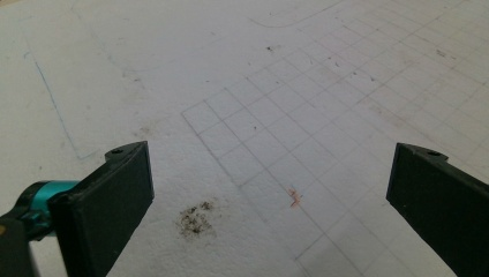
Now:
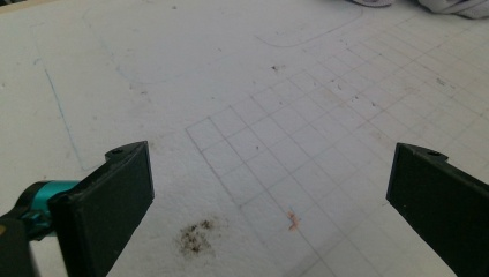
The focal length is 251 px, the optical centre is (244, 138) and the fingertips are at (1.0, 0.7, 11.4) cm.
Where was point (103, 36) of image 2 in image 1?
[93, 26]
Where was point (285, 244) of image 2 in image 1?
[287, 221]
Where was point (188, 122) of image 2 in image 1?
[184, 106]
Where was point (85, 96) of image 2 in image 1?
[78, 86]
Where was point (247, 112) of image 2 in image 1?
[243, 93]
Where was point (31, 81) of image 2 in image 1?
[22, 74]
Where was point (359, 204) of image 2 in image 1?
[361, 178]
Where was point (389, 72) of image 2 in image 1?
[387, 47]
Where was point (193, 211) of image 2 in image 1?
[192, 194]
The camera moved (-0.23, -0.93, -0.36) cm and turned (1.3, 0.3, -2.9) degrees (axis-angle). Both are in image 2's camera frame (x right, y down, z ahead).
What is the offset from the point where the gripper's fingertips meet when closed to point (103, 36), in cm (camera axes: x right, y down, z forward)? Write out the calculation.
Match in image 1: (93, 26)
Lens distortion: small
With the camera's turn undone = (93, 26) rotated by (-1.3, -0.3, 2.9) degrees = (98, 25)
Disparity in y = 25 - 36 = -11 px
Pixels from centre = 25 - 138 = -113 px
Depth = (focal length × move down - pixels from centre × move ahead) / disparity = (251 × (-0.93) - (-113) × (-0.36)) / (-11) = (-233.43 - 40.68) / (-11) = -274.11 / (-11) = 24.9 cm
Right of the camera ≈ -14.2 cm
Down from the camera ≈ -10.2 cm
Offset = (right, down, depth) - fingertips = (-14.2, -10.2, 24.9) - (1.0, 0.7, 11.4) = (-15.2, -10.9, 13.5) cm
Is that point where the fingertips would close? no
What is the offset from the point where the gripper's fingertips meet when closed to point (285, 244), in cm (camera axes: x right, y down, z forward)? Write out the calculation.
Match in image 1: (287, 221)
Lens distortion: small
With the camera's turn undone = (287, 221) rotated by (-1.3, -0.3, 2.9) degrees = (282, 229)
Disparity in y = 229 - 244 = -15 px
Pixels from centre = 229 - 138 = 91 px
Depth = (focal length × move down - pixels from centre × move ahead) / disparity = (251 × (-0.93) - 91 × (-0.36)) / (-15) = (-233.43 - (-32.76)) / (-15) = -200.67 / (-15) = 13.4 cm
Right of the camera = (x - centre x) × depth / focal length = (285 - 244) × 13.4 / 251 = 2.2 cm
Down from the camera = (y - centre y) × depth / focal length = (244 - 138) × 13.4 / 251 = 5.7 cm
Offset = (right, down, depth) - fingertips = (2.2, 5.7, 13.4) - (1.0, 0.7, 11.4) = (1.2, 5.0, 2.0) cm
Is that point where the fingertips would close? no
